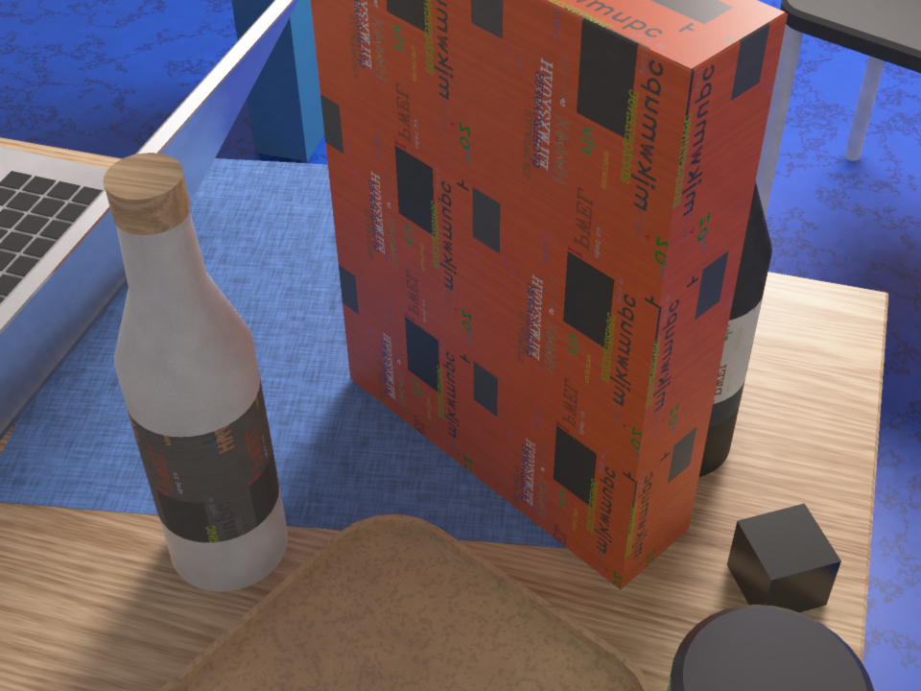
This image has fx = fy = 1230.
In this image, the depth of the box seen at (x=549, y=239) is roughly 50.5cm.
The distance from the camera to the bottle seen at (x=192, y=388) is 51.2cm.
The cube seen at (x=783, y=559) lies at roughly 57.6cm from the camera.
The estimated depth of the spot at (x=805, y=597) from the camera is 58.8cm.
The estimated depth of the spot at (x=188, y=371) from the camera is 50.9cm.
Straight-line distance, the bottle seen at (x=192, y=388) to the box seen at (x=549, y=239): 16.0cm.
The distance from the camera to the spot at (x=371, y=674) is 57.2cm.
